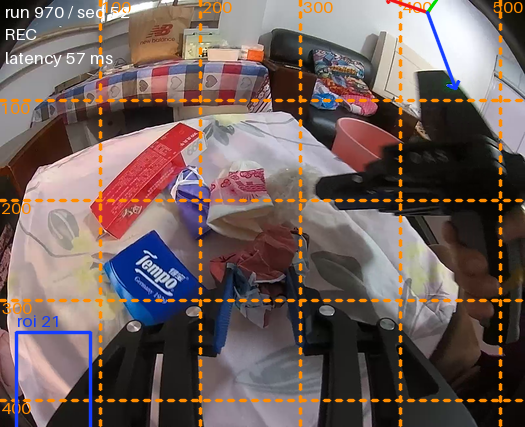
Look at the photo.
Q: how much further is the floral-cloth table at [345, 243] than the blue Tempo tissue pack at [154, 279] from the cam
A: Roughly 7.8 cm
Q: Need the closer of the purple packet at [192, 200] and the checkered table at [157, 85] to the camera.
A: The purple packet
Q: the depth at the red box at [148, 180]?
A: Roughly 16.5 cm
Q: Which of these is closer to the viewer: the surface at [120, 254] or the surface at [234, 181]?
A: The surface at [120, 254]
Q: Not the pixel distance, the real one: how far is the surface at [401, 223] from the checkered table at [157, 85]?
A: Roughly 94.8 cm
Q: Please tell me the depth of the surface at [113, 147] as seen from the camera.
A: Roughly 22.9 cm
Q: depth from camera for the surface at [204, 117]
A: Roughly 29.1 cm
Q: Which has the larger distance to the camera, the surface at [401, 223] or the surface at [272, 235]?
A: The surface at [401, 223]
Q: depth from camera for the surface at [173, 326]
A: Roughly 6.6 cm
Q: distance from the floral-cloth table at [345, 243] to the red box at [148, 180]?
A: Roughly 20.4 cm
